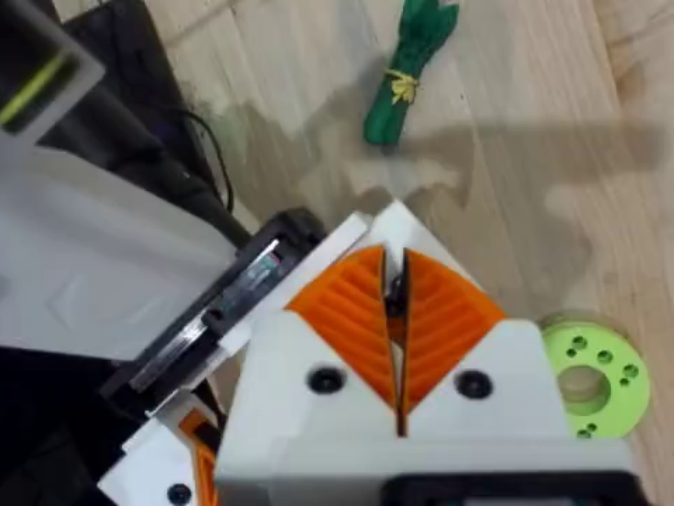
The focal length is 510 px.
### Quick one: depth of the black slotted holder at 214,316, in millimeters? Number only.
196

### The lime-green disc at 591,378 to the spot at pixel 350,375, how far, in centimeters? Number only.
30.2

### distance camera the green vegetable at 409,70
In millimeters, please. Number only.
332

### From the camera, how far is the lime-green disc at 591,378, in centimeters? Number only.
35.4

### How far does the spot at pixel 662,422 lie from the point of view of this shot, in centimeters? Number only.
35.1

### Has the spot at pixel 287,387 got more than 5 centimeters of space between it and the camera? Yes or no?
Yes

